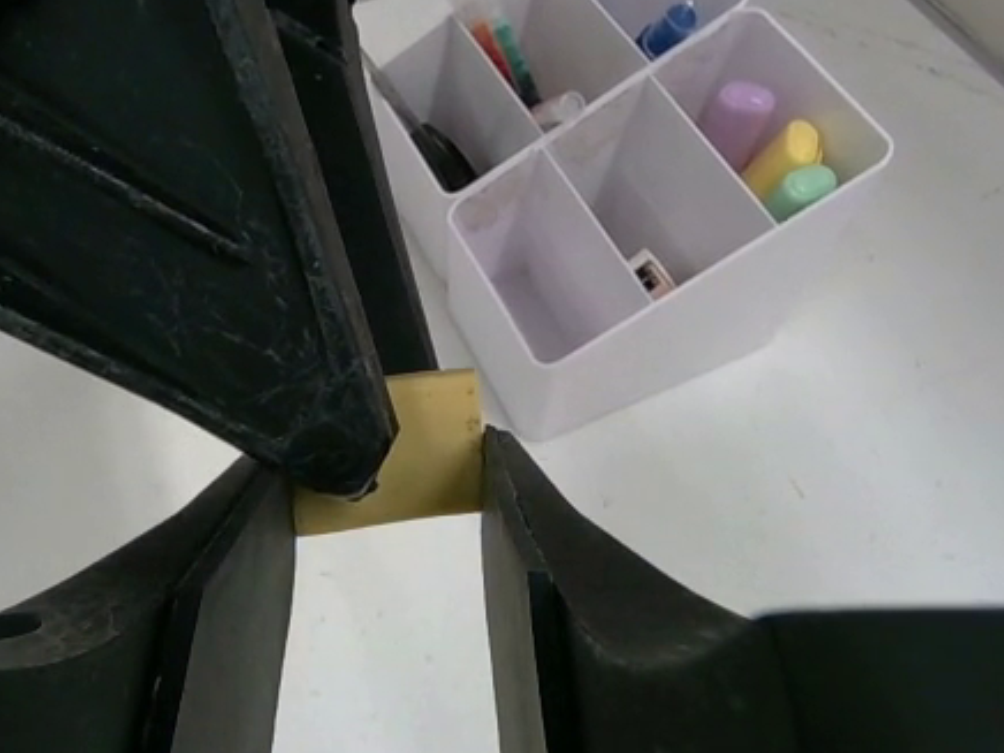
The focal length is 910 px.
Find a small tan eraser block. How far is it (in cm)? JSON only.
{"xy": [431, 470], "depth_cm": 14.1}
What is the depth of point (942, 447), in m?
0.419
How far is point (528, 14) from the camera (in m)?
0.462
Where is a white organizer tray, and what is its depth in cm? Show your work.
Position in the image: (535, 245)
Opposite edges: (449, 298), (792, 41)
Size in the image = sqrt((792 - 449)^2 + (298 - 41)^2) = 429 px
True size: about 18.4 cm
Depth = focal length * true size / size in the image = 910 * 18.4 / 429 = 39.0 cm
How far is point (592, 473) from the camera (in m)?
0.413
